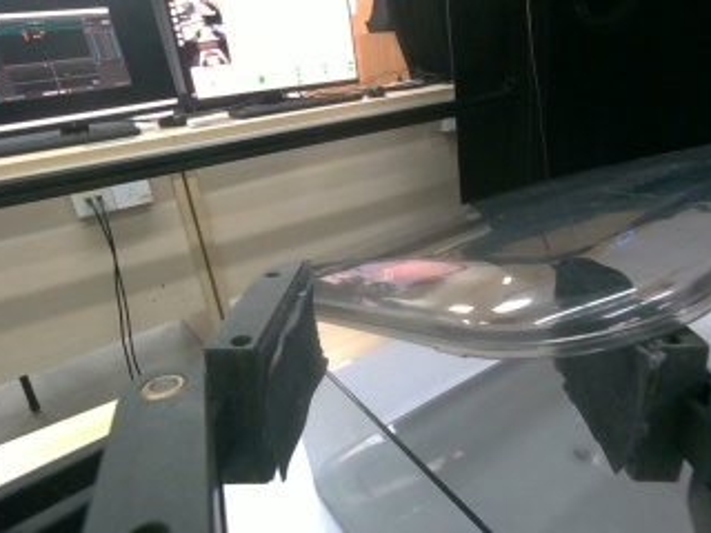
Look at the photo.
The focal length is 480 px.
additional distance the spot at pixel [338, 92] beyond the spot at pixel [43, 416] (meters)	0.26
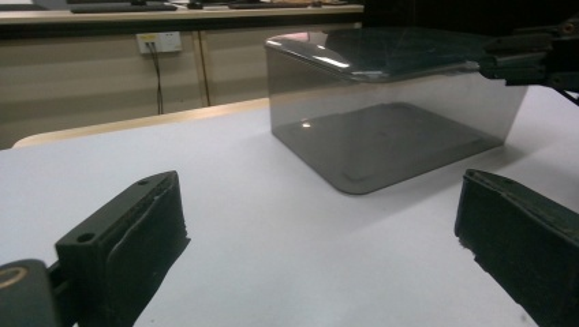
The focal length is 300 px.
additional distance the spot at pixel [6, 97] beyond the spot at pixel [321, 180] (meters)	0.84
